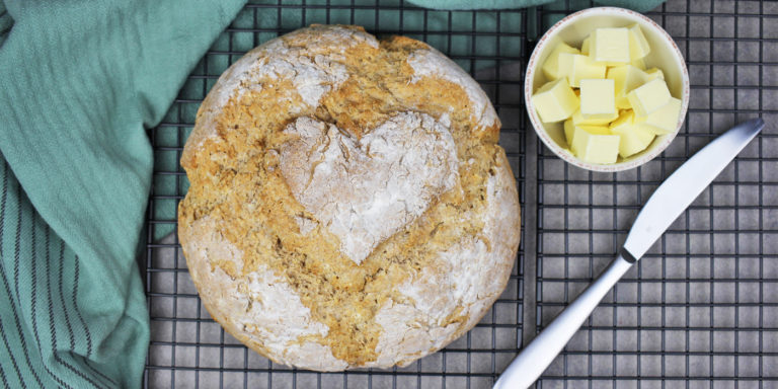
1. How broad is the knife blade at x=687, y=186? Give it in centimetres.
2.0 cm
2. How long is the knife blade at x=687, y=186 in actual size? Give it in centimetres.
11.0 cm
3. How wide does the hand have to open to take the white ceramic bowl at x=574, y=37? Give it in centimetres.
8.9 cm
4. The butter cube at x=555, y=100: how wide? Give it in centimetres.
2.1 cm
